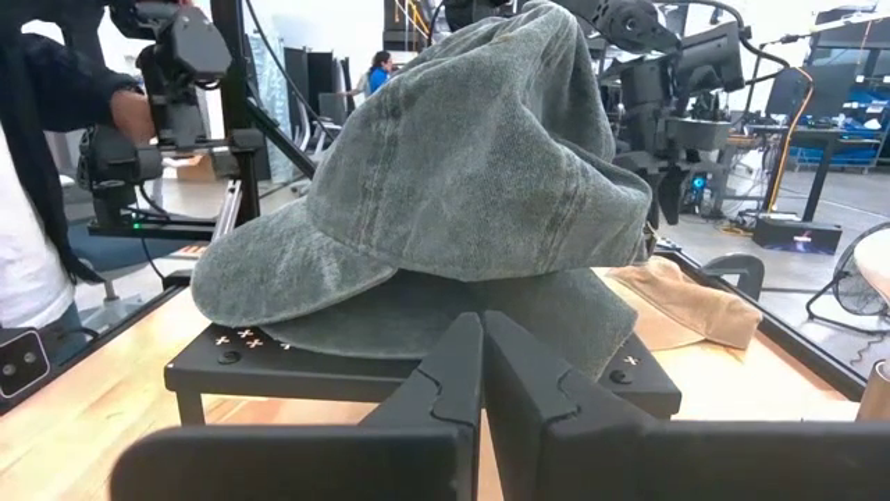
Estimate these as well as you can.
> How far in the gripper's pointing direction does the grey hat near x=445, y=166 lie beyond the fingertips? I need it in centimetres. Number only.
6.8
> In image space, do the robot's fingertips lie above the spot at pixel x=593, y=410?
yes
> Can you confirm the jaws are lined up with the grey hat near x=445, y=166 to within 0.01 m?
no
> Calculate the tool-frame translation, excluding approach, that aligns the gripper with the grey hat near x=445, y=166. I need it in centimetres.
left 0.9; up 2.8
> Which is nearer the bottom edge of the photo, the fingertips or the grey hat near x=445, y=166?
the fingertips
